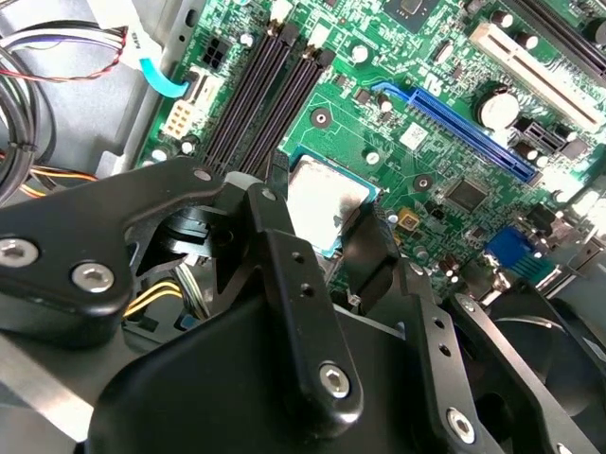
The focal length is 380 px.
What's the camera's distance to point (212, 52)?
roughly 0.187 m
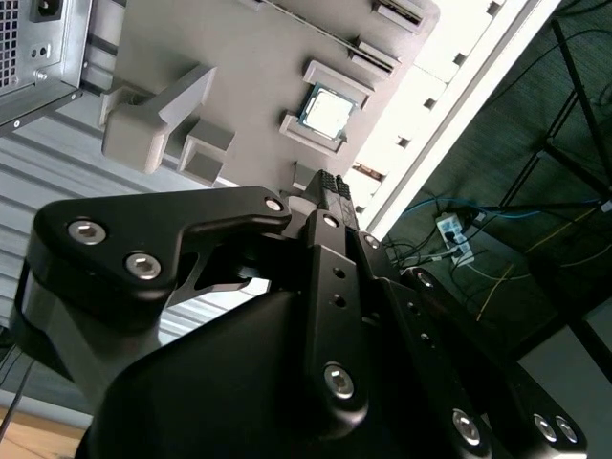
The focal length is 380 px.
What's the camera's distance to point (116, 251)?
roughly 0.071 m
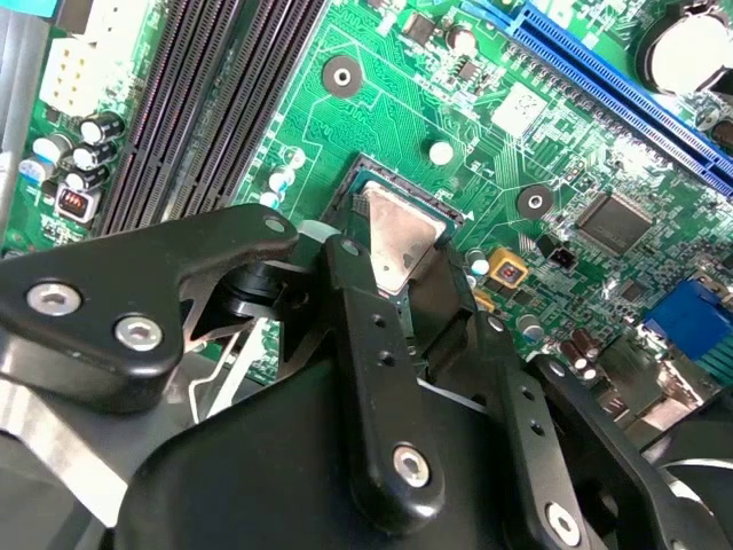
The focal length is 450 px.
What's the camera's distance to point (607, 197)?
roughly 0.152 m
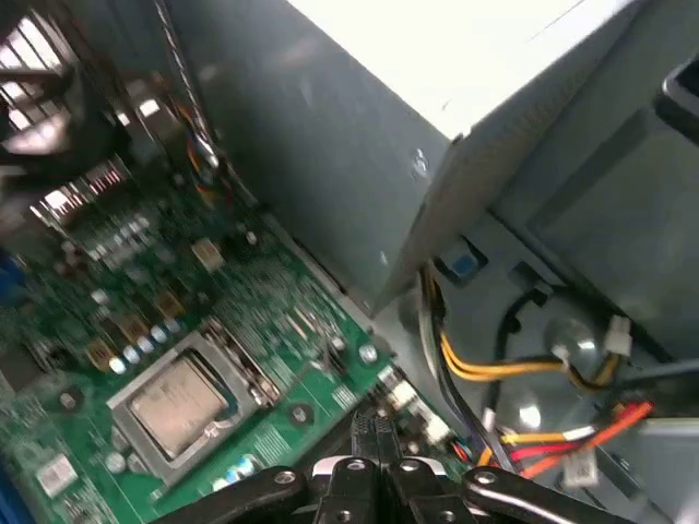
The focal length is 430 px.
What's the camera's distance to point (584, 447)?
roughly 0.164 m
